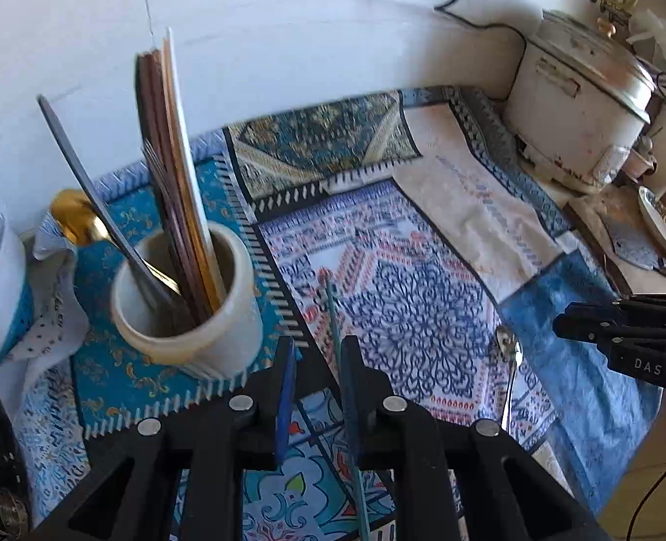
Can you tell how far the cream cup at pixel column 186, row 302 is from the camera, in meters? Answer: 0.189 meters
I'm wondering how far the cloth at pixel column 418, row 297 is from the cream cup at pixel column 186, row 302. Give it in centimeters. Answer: 19.7 centimeters
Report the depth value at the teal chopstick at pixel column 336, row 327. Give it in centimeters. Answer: 24.8 centimeters
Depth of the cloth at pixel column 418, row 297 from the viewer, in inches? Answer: 10.7 inches
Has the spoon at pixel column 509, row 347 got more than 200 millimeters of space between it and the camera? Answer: Yes
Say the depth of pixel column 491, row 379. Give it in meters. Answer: 0.229 meters
